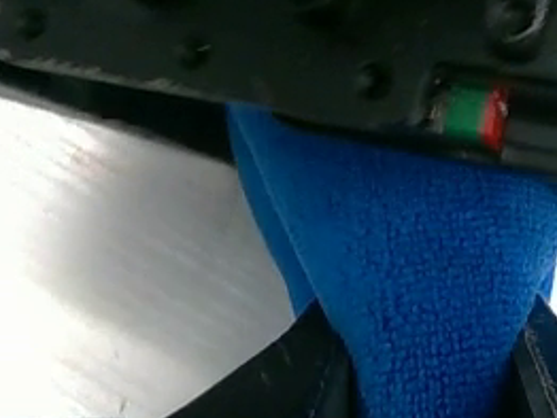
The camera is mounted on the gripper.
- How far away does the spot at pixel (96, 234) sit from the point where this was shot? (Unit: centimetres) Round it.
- Estimated at 19cm.
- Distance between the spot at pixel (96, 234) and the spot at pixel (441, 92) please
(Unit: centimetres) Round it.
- That's roughly 12cm.
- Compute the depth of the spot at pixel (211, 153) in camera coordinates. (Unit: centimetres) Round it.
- 18cm.
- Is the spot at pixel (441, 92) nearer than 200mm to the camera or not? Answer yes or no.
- yes
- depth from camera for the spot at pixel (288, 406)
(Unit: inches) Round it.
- It's roughly 3in from the lens.
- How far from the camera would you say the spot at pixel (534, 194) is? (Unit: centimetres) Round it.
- It's 11cm away.
